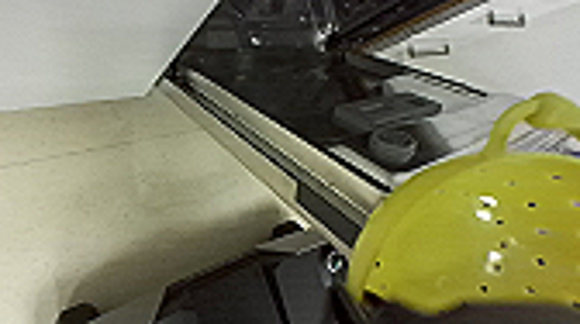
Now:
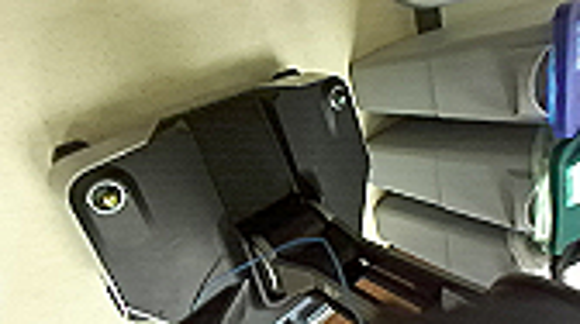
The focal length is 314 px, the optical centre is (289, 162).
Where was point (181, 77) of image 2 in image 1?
[190, 230]
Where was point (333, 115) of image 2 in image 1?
[330, 279]
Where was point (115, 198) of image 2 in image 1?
out of view
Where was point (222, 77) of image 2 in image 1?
[229, 228]
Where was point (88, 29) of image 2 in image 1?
[115, 193]
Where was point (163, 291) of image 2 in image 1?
out of view
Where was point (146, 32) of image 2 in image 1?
[166, 192]
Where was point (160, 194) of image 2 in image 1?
out of view
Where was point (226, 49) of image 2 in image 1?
[234, 202]
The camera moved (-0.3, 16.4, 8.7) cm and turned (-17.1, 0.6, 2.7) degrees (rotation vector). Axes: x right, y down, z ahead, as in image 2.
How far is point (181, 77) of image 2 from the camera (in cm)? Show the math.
Match in image 1: (190, 230)
Lens distortion: small
With the camera's turn undone = (190, 230) rotated by (17.1, -0.6, -2.7) degrees = (190, 140)
Disparity in y = 140 - 77 = 63 px
Pixels from centre = 140 - 162 = -22 px
Depth = (focal length × move down - pixels from centre × move ahead) / disparity = (314 × 16.4 - (-22) × 8.7) / 63 = (5149.6 - (-191.4)) / 63 = 5341 / 63 = 84.8 cm
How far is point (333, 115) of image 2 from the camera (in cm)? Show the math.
Match in image 1: (330, 279)
Lens distortion: small
With the camera's turn undone = (330, 279) rotated by (17.1, -0.6, -2.7) degrees = (327, 178)
Disparity in y = 178 - 115 = 63 px
Pixels from centre = 178 - 162 = 16 px
Depth = (focal length × move down - pixels from centre × move ahead) / disparity = (314 × 16.4 - 16 × 8.7) / 63 = (5149.6 - 139.2) / 63 = 5010.4 / 63 = 79.5 cm
